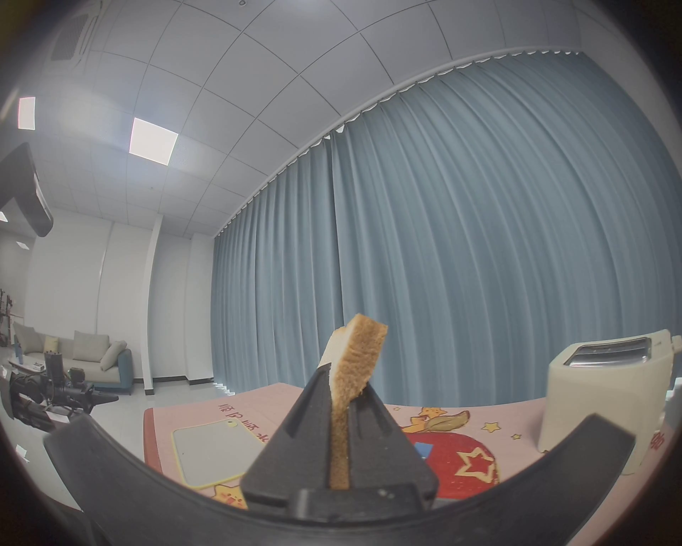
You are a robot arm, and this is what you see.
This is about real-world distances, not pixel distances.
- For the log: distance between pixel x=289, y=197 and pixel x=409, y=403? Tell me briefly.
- Just about 2.03 m.
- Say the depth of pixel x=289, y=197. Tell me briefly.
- I'd estimate 1.82 m.
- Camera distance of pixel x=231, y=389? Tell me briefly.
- Looks like 2.17 m.
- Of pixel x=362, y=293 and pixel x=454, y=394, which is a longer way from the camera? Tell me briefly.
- Pixel x=362, y=293 is the more distant one.
